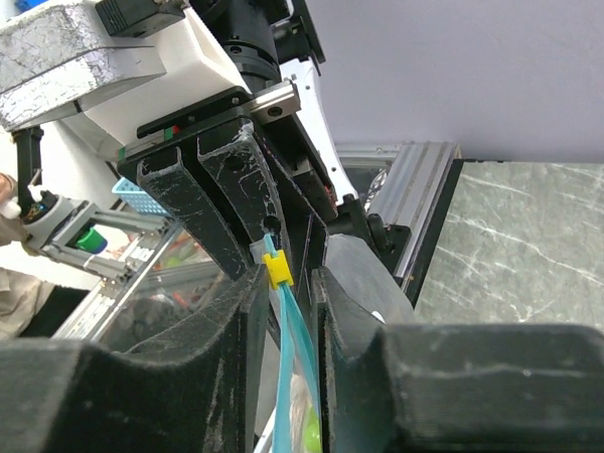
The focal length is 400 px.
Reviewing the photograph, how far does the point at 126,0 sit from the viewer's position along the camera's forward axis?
107 millimetres

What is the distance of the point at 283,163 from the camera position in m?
0.174

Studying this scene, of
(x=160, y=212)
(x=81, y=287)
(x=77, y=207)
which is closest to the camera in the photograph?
(x=160, y=212)

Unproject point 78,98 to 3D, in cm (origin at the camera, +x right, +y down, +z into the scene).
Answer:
(-6.3, -3.6, 11.0)

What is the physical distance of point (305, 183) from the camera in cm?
19.2

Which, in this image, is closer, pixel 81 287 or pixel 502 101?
pixel 502 101

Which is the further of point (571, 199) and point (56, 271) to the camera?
point (56, 271)

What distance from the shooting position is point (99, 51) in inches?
4.17

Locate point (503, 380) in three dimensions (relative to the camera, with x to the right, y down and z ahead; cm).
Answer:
(1.8, 1.4, 3.5)

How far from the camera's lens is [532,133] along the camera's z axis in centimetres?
58.0

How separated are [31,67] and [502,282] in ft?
1.627

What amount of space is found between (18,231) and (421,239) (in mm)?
883

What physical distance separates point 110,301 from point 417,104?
2.138 ft

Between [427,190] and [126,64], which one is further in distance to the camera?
[427,190]

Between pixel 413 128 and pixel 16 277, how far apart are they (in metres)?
1.003

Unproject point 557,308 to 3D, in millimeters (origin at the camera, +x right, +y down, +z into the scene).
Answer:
(280, 90, 429)

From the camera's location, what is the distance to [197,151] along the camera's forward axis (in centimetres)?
14.5

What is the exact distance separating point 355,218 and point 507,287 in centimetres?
20.7

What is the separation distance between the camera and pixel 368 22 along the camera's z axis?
0.565 meters

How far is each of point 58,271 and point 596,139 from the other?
1309 millimetres

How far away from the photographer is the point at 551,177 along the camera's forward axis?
0.546 m

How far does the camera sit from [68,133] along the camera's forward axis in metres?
2.302

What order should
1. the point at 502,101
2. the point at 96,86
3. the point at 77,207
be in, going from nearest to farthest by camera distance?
the point at 96,86, the point at 502,101, the point at 77,207
